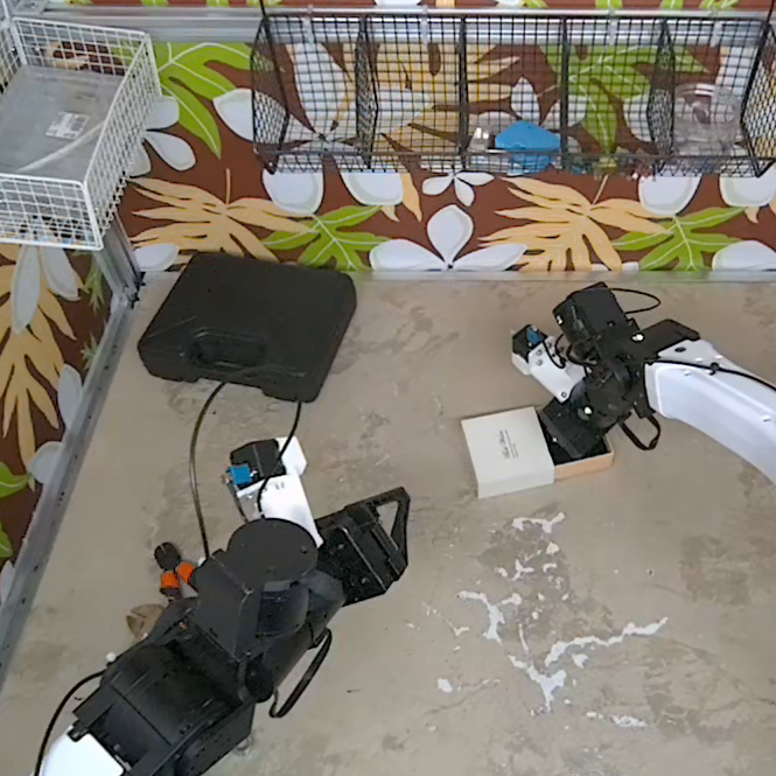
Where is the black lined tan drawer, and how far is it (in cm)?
(596, 455), 100.8 cm
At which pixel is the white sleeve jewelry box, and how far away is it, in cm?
(508, 449), 100.7 cm
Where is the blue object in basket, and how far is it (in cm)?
(529, 145), 95.6 cm
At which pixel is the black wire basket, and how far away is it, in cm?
(411, 76), 99.6 cm
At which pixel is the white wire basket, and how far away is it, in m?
(29, 126), 0.868 m
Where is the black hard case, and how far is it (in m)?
(247, 320), 1.125 m
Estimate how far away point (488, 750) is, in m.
0.833
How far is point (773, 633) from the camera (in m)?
0.914
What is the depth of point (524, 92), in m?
1.010
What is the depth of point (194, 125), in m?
1.069
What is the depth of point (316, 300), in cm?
117.9
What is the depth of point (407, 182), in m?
1.138
